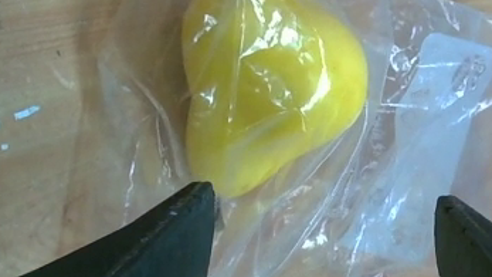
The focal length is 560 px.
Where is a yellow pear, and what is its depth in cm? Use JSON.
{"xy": [274, 67], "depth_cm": 19.4}
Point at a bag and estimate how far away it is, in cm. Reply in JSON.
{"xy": [411, 98], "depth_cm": 31.0}
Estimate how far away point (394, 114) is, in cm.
31.0
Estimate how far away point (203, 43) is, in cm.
20.0
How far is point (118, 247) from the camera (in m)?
0.098
